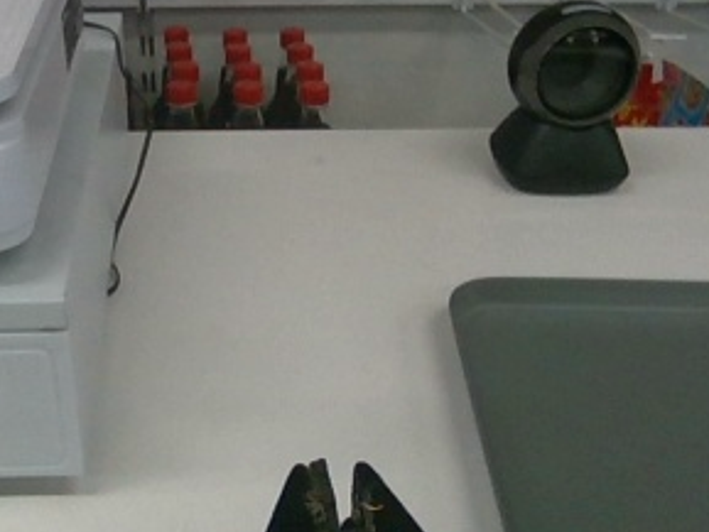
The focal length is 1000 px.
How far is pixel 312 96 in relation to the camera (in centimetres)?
101.1

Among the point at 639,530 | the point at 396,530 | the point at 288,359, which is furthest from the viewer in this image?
the point at 288,359

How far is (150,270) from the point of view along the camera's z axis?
62.1 cm

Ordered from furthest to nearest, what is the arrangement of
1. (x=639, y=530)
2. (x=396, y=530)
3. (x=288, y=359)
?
(x=288, y=359), (x=639, y=530), (x=396, y=530)

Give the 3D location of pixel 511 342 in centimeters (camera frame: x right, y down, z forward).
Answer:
(8.7, 4.3, 56.9)

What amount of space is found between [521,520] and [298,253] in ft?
0.867

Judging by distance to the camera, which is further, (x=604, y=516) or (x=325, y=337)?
(x=325, y=337)

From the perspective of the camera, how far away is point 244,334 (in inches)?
22.24

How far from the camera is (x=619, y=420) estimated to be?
0.515 meters

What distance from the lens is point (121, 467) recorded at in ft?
1.504

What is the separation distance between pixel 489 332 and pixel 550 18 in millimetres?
262

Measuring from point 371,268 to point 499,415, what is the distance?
16.2 centimetres

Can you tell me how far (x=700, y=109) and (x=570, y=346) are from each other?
63.6cm

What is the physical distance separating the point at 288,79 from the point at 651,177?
1.494 feet

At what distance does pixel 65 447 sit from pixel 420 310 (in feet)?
0.821

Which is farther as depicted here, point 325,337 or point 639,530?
point 325,337

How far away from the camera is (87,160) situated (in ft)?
1.646

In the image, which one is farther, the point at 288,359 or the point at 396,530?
the point at 288,359

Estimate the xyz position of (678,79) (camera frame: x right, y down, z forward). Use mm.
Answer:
(357, -209, 1151)

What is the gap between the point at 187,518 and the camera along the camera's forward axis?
1.421ft

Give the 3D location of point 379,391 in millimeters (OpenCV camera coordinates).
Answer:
(12, 66, 526)

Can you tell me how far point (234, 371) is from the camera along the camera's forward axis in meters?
0.532

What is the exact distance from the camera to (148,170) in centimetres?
75.4
